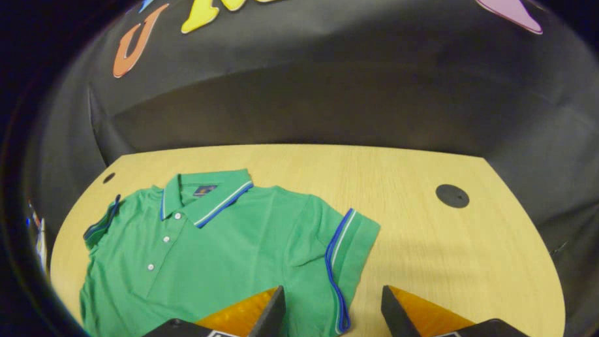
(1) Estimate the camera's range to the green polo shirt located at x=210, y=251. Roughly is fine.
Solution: Around 203 millimeters.
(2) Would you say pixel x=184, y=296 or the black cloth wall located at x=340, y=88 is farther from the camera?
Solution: The black cloth wall located at x=340, y=88.
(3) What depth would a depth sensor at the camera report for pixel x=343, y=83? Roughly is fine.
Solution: Around 329 millimeters.
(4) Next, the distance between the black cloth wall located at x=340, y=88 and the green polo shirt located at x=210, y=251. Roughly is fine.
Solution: Around 328 millimeters.
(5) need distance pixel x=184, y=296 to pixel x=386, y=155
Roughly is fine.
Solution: Around 371 millimeters.
